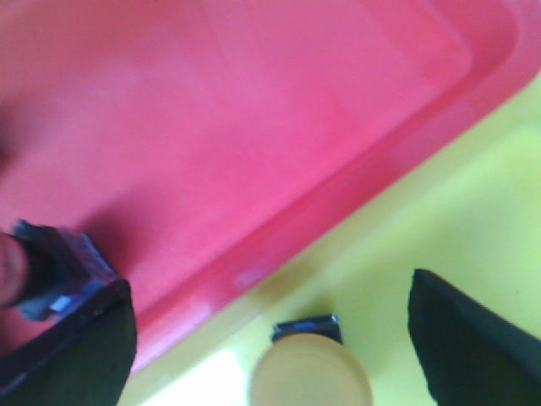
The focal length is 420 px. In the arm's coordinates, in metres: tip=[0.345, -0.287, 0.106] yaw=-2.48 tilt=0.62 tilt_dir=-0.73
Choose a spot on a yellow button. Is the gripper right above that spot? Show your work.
Yellow button: at (310, 370)
Going straight down, the gripper lands at: (300, 304)
Error right in the picture ≈ 0.007 m
Error up in the picture ≈ -0.019 m
Picture right, in the arm's axes = (cos(yaw), sin(yaw)) = (cos(-2.48), sin(-2.48)) = (-0.789, -0.614)
Picture up, in the arm's axes = (-sin(yaw), cos(yaw)) = (0.614, -0.789)
Move = error right · picture right + error up · picture up = 0.007 · (-0.789, -0.614) + (-0.019) · (0.614, -0.789) = (-0.017, 0.011) m
Target = tip + move = (0.345, -0.287) + (-0.017, 0.011) = (0.328, -0.276) m
Length of the move = √((-0.017)² + 0.011²) = 0.02025 m
Lined up (within 0.02 m)? 0.02025 ≥ 0.02, so no
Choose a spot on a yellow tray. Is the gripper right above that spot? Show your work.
Yellow tray: at (473, 212)
Going straight down, the gripper lands at: (300, 304)
Error right in the picture ≈ 0.083 m
Error up in the picture ≈ 0.042 m
Picture right, in the arm's axes = (cos(yaw), sin(yaw)) = (cos(-2.48), sin(-2.48)) = (-0.789, -0.614)
Picture up, in the arm's axes = (-sin(yaw), cos(yaw)) = (0.614, -0.789)
Move = error right · picture right + error up · picture up = 0.083 · (-0.789, -0.614) + 0.042 · (0.614, -0.789) = (-0.040, -0.084) m
Target = tip + move = (0.345, -0.287) + (-0.040, -0.084) = (0.305, -0.371) m
Length of the move = √((-0.040)² + (-0.084)²) = 0.093 m
Lined up (within 0.02 m)? 0.093 ≥ 0.02, so no
